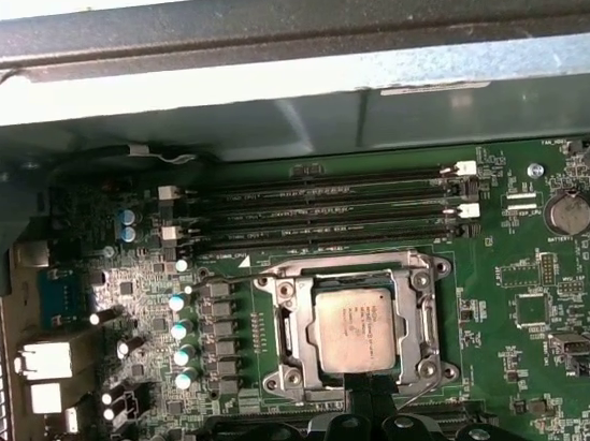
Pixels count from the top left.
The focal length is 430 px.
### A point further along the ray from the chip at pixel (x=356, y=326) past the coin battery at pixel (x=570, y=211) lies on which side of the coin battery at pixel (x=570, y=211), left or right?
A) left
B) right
B) right

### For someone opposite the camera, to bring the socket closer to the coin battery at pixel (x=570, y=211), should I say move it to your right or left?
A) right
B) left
B) left

